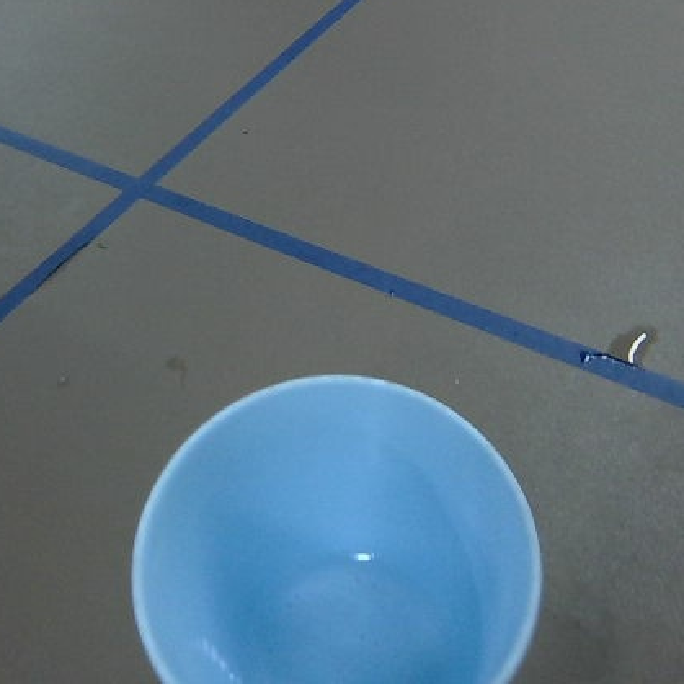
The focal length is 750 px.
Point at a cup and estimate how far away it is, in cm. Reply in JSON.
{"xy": [337, 532], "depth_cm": 20.5}
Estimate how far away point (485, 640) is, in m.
0.17
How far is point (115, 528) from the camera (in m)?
0.24
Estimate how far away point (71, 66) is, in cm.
43.5
